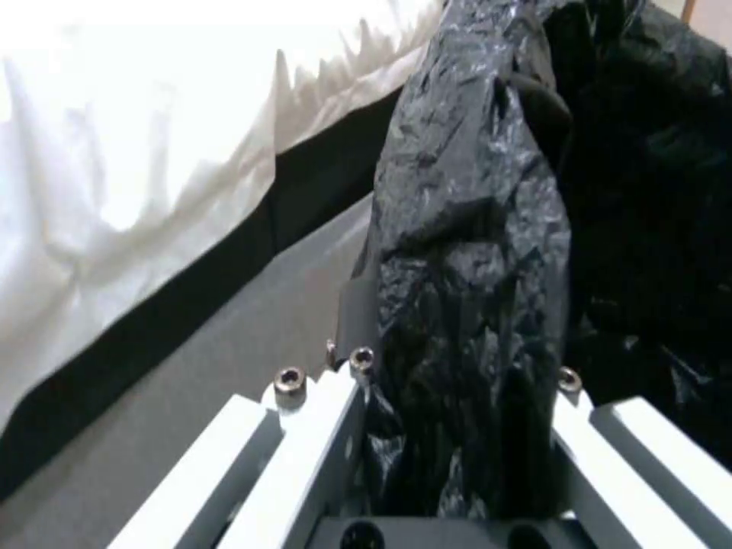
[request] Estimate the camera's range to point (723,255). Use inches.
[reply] 6.6 in
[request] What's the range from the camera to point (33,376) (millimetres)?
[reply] 283 mm
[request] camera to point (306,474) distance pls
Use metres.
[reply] 0.073 m
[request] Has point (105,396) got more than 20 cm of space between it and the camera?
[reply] yep
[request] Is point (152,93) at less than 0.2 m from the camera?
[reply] nope
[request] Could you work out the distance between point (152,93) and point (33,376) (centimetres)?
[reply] 18.8 cm
